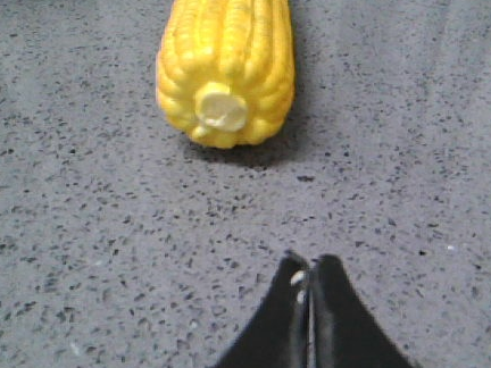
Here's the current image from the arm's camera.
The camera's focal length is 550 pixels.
The alignment correction needed for the corn in the tool frame is 0.03 m to the left and 0.03 m up.
